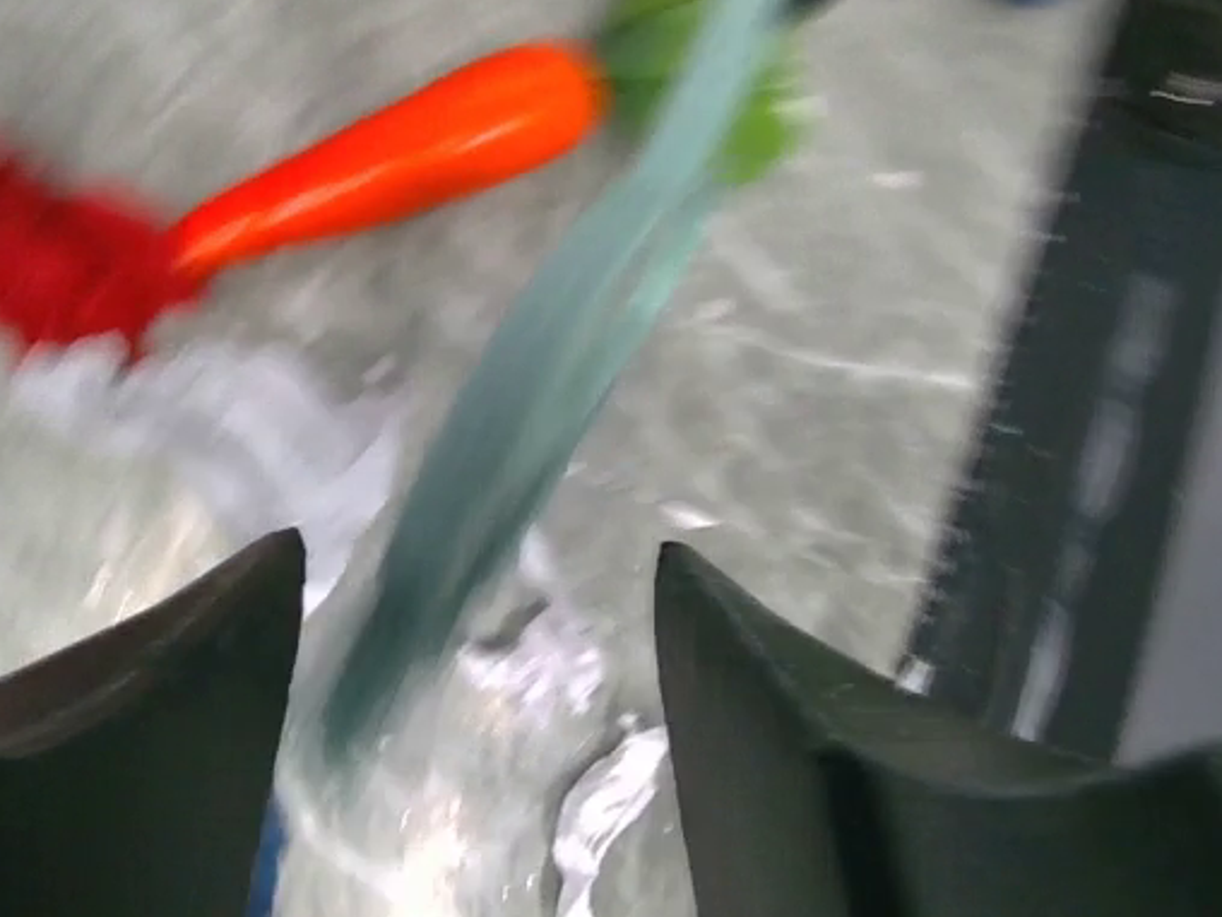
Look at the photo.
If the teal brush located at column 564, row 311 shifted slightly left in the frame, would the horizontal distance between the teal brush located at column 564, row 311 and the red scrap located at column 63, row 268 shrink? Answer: yes
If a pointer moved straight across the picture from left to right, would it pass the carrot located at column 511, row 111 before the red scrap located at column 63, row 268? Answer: no
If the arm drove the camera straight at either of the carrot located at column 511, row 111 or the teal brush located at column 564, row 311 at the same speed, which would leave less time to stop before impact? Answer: the teal brush
